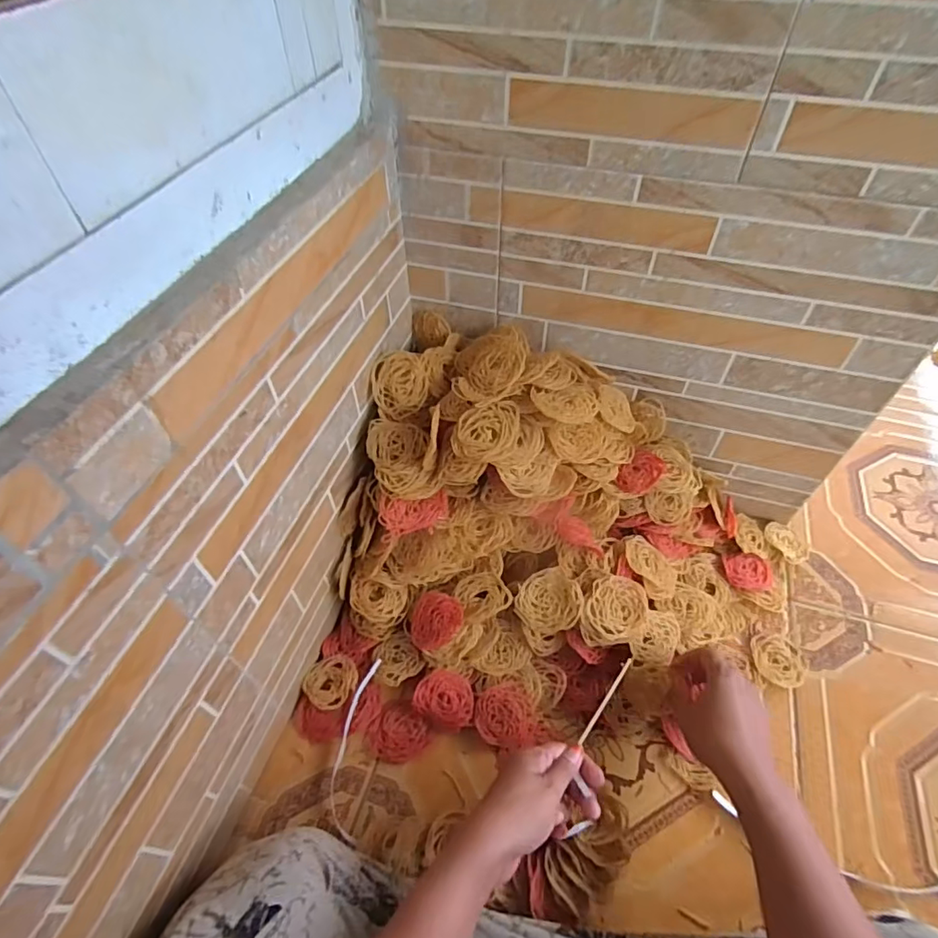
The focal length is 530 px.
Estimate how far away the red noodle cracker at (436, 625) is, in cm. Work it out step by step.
Edges: (434, 590), (434, 651)
Physical size ~ 6.3 cm
Size in the image = 651 - 590 = 61 px
Depth = focal length * physical size / size in the image = 530 * 6.3 / 61 = 54.7 cm
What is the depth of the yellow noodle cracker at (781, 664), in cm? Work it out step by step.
Edges: (751, 660), (803, 660)
Physical size ~ 5.8 cm
Size in the image = 803 - 751 = 52 px
Depth = focal length * physical size / size in the image = 530 * 5.8 / 52 = 59.1 cm
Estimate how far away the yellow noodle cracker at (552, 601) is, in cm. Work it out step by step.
Edges: (550, 567), (550, 635)
Physical size ~ 7.1 cm
Size in the image = 635 - 567 = 68 px
Depth = focal length * physical size / size in the image = 530 * 7.1 / 68 = 55.3 cm
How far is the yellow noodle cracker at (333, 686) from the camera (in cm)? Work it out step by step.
Edges: (350, 658), (313, 706)
Physical size ~ 6.3 cm
Size in the image = sqrt((350 - 313)**2 + (706 - 658)**2) = 61 px
Depth = focal length * physical size / size in the image = 530 * 6.3 / 61 = 54.7 cm
